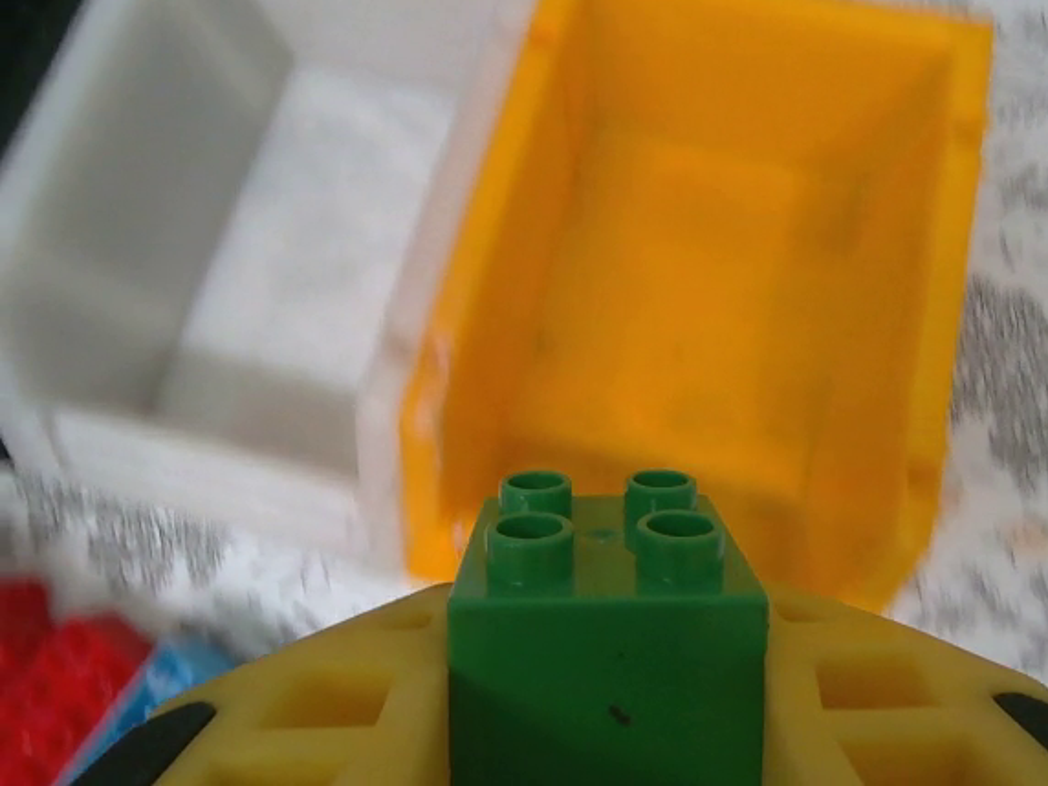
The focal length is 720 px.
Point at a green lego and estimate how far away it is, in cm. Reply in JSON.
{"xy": [609, 620], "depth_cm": 6.3}
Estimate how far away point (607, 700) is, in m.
0.064
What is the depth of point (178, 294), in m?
0.247
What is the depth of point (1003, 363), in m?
0.241
